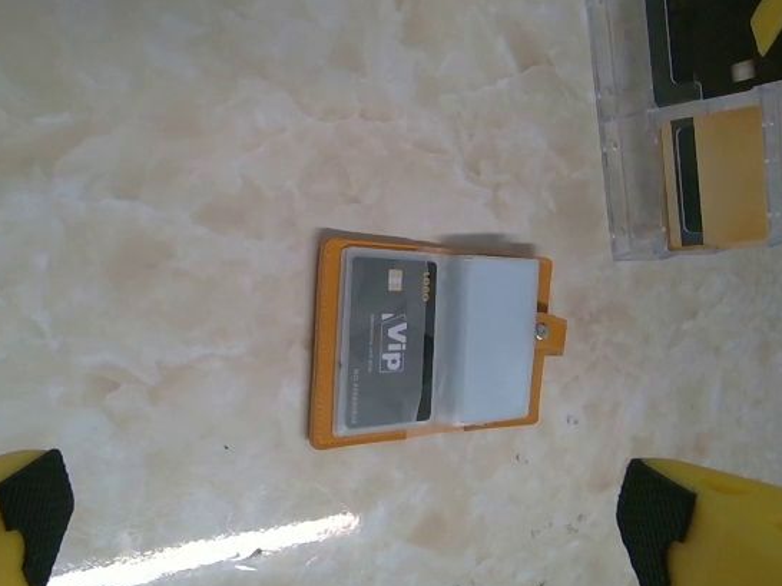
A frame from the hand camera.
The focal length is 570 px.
forward fingertip travel left to the holder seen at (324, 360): 16.1 cm
fingertip-to-holder lateral offset: left: 1.0 cm
